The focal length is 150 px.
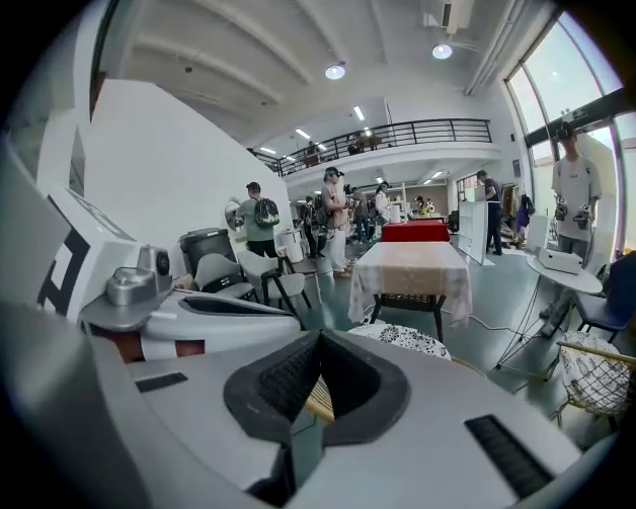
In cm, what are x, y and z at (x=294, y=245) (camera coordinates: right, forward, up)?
(-53.7, 341.8, 20.6)

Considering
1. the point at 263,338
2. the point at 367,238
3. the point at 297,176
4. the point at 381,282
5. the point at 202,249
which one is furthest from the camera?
the point at 297,176

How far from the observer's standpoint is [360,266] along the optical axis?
890 mm

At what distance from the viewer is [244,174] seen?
105.98 inches

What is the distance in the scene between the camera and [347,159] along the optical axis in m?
4.35

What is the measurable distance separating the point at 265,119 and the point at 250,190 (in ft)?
13.09

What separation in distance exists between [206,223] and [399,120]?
592.2cm

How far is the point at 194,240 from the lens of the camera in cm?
139.6

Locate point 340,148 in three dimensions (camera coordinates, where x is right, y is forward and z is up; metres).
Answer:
(0.773, 4.608, 3.663)

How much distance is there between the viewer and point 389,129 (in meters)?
3.78

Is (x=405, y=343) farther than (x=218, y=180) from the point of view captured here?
No

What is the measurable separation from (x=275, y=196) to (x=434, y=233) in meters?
3.36

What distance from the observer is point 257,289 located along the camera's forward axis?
1.16 meters

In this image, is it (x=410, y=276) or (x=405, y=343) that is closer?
(x=405, y=343)

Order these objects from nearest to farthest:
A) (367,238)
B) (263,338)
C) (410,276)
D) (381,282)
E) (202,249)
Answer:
1. (263,338)
2. (410,276)
3. (381,282)
4. (202,249)
5. (367,238)

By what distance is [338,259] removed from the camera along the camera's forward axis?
2.45m

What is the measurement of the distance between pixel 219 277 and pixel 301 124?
5697 mm

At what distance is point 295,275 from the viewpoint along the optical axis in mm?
1489

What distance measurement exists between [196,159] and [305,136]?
4.48 metres

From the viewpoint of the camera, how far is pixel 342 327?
128.1 centimetres

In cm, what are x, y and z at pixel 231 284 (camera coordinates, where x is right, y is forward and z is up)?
(-100.6, 162.8, -35.3)

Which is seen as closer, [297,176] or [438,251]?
[438,251]

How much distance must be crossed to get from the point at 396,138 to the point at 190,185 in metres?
5.42
